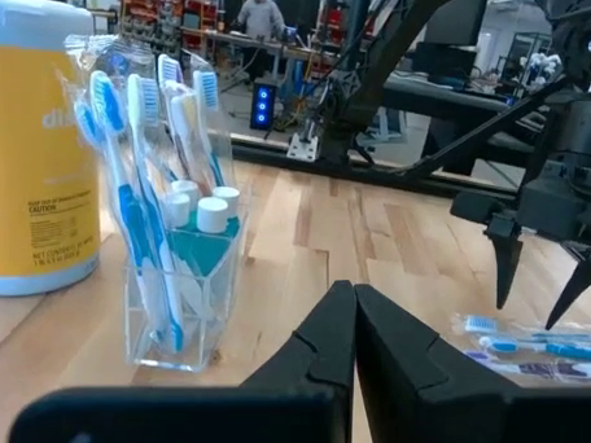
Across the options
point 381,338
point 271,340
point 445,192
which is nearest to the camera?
point 381,338

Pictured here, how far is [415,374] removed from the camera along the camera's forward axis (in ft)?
0.199

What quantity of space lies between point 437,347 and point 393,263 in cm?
42.0

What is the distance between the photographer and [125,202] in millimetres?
259

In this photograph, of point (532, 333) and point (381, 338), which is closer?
point (381, 338)

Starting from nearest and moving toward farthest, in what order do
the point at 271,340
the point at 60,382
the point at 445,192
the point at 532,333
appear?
the point at 60,382
the point at 271,340
the point at 532,333
the point at 445,192

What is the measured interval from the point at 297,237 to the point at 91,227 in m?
0.224

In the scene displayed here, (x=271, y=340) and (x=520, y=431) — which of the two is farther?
(x=271, y=340)

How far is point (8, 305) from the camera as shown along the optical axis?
12.71 inches

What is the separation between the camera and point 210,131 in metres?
0.322

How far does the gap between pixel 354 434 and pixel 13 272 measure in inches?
10.84

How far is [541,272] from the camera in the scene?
51.4cm

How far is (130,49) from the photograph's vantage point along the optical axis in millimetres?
245

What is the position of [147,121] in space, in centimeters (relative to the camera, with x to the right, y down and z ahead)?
(-8.8, -5.9, 25.3)

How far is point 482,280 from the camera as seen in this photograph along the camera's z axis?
0.475m

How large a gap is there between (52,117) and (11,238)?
96 millimetres

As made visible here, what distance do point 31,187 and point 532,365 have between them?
41.8 centimetres

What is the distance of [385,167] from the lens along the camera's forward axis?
2.390 feet

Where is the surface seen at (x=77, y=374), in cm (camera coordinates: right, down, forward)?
(-13.9, 9.8, 27.1)

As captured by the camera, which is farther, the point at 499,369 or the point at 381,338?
the point at 499,369

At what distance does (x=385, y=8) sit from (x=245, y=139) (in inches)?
13.17

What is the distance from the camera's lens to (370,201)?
25.37 inches

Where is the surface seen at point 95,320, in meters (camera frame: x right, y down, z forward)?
(-0.150, 0.075, 0.320)
